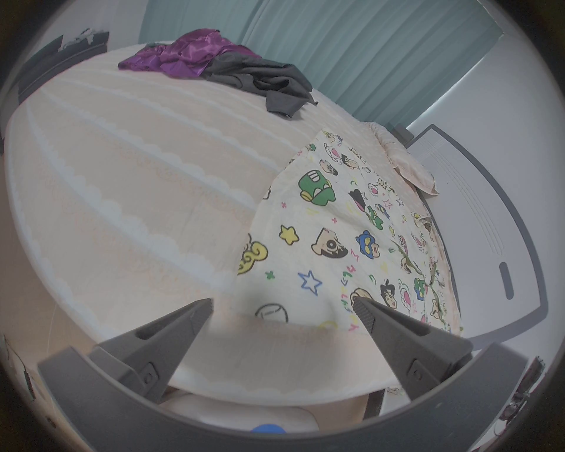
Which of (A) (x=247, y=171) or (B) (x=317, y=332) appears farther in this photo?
(A) (x=247, y=171)

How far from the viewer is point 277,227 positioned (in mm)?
142

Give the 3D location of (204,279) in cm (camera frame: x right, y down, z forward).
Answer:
(-5.5, 3.8, 9.8)

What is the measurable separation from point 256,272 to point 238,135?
187 mm

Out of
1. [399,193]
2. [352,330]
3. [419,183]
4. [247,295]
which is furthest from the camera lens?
[419,183]

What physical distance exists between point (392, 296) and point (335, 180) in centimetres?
20.4

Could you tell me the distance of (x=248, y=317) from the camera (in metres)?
0.098

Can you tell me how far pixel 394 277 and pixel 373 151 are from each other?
577 mm

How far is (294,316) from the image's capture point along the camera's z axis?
4.19 inches

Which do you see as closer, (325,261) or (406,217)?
(325,261)

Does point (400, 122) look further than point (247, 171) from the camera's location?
Yes

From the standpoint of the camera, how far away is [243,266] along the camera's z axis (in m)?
0.113

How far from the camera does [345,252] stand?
169 millimetres

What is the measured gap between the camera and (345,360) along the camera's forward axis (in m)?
0.106

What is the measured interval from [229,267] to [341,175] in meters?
0.249

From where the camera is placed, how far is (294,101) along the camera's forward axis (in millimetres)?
270

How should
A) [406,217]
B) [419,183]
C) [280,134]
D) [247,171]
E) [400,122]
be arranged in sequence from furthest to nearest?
1. [400,122]
2. [419,183]
3. [406,217]
4. [280,134]
5. [247,171]

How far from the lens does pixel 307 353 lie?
9.8 cm

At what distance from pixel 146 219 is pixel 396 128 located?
1876 millimetres

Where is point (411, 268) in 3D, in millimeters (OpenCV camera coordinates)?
(260, 86, 243)

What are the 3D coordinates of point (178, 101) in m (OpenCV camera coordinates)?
(-0.167, -0.199, 0.171)

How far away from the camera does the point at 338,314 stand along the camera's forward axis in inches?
5.00

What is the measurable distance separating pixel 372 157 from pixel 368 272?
496 millimetres
